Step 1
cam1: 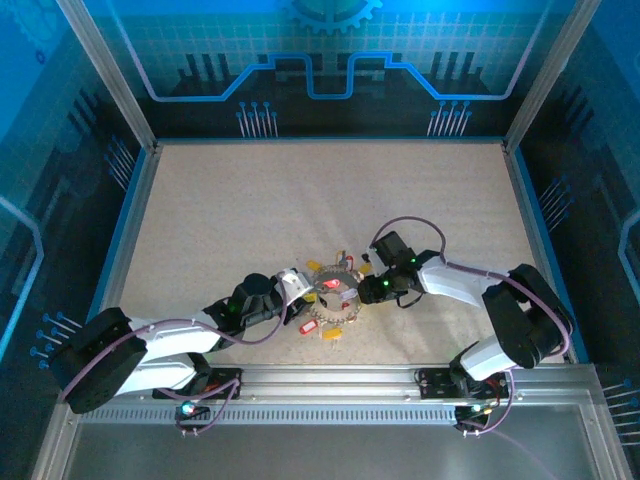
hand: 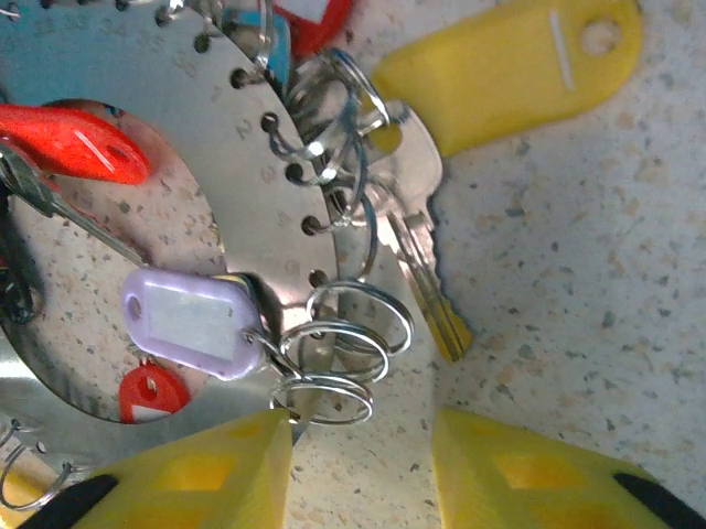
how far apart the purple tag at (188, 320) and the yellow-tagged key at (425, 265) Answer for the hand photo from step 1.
About 5.7 cm.
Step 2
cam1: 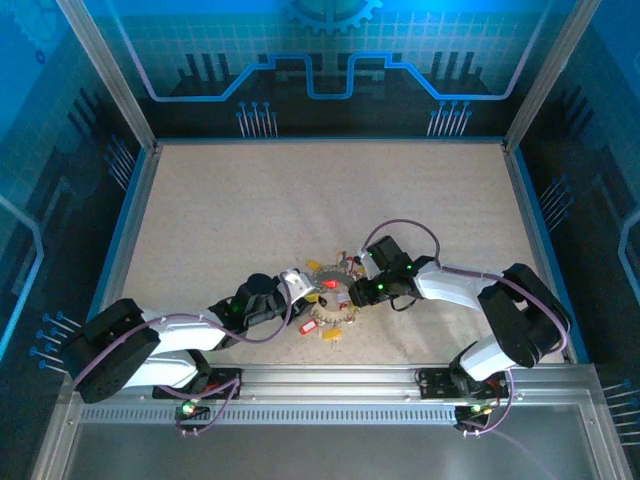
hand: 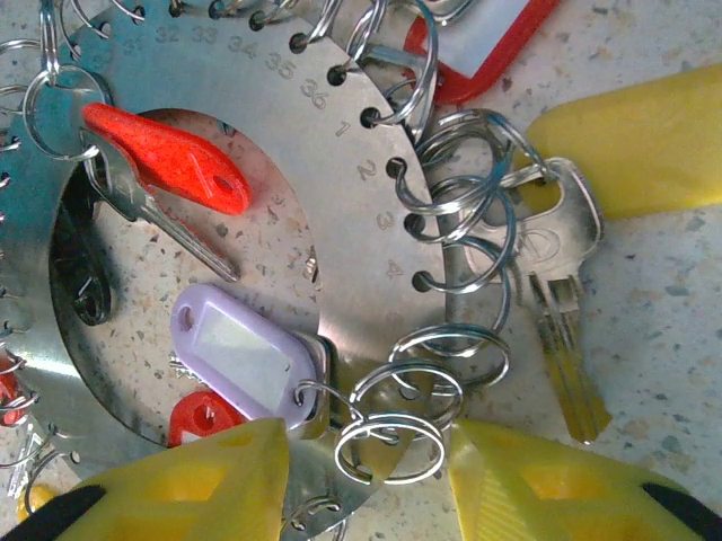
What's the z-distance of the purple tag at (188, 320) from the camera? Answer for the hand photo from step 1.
The camera is 10.3 cm from the purple tag at (188, 320).
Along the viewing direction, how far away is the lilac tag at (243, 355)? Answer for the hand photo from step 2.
About 10.3 cm.
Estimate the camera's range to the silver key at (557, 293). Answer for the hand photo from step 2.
It's about 8.3 cm away.
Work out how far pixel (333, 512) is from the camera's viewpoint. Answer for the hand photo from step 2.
Looks like 10.1 cm.
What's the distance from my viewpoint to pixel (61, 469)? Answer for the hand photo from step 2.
Pixel (61, 469) sits about 14.3 cm away.
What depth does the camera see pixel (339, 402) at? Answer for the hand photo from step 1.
10.2 cm from the camera.
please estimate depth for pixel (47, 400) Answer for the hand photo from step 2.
It's roughly 13.4 cm from the lens.
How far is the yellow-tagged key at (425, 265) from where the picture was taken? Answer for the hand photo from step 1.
Approximately 8.9 cm.
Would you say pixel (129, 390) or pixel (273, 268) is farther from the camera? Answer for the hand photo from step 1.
pixel (129, 390)
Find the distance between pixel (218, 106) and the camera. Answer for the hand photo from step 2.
That's 10.1 cm.
